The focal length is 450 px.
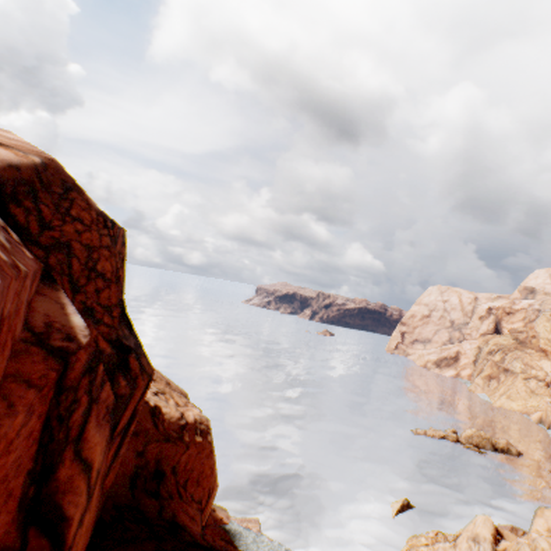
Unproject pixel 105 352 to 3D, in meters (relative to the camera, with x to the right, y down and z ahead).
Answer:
(-3.15, 1.40, 9.08)

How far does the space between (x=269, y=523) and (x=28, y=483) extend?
4052 cm

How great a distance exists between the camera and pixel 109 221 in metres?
11.3

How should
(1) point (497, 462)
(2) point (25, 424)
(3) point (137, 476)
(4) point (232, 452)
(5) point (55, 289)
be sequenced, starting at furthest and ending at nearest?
(1) point (497, 462), (4) point (232, 452), (3) point (137, 476), (5) point (55, 289), (2) point (25, 424)

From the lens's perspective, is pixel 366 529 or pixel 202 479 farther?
pixel 366 529

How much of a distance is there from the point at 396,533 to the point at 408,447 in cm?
2479

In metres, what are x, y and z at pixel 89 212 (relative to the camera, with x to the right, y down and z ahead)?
(-4.10, -1.48, 10.57)

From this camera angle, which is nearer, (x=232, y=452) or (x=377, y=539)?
(x=377, y=539)

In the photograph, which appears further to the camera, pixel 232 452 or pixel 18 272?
pixel 232 452

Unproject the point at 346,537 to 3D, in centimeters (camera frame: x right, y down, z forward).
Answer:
(665, 2307, 4118)

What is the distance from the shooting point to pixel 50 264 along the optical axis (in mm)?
8633

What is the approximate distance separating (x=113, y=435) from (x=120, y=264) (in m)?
5.73

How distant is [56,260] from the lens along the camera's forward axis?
8806 mm

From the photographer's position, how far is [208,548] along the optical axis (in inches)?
491

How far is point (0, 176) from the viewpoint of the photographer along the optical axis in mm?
8618

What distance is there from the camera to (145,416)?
1636 centimetres

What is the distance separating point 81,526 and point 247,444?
54.3 metres

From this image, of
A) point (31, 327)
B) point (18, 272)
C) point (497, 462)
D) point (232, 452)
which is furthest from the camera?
point (497, 462)

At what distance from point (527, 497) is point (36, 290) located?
212 feet

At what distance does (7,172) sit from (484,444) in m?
77.7

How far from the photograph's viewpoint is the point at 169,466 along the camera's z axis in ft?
53.4

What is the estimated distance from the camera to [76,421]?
24.4 ft

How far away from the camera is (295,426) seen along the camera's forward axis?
68.2 m
